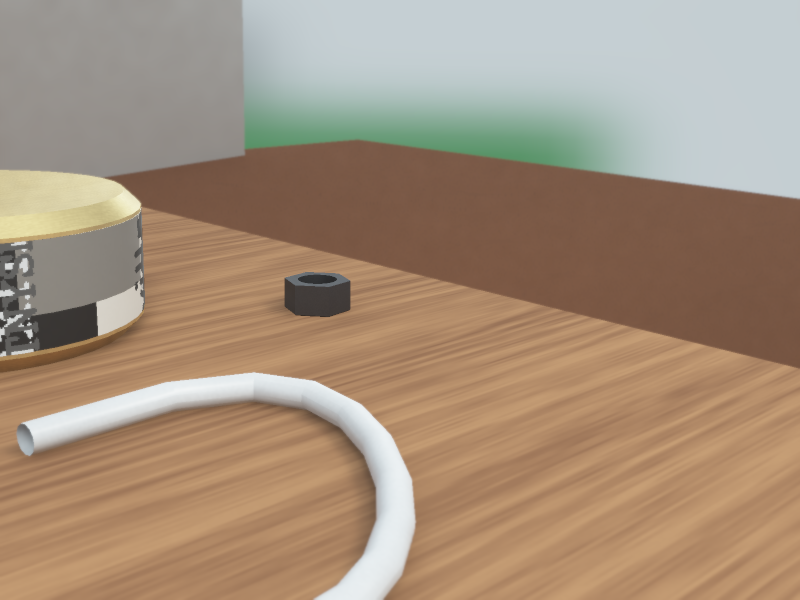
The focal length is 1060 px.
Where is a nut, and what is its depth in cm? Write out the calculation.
Position in the image: (317, 294)
Endpoints: (285, 294), (350, 294)
Apparent span = 350 − 285 = 65 px
Real span ≈ 1.8 cm
Depth = focal length × real span / apparent span = 1060 × 1.8 / 65 = 29.4 cm
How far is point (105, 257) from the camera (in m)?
0.248
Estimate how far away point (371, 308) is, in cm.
29.7
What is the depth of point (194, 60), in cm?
514.6
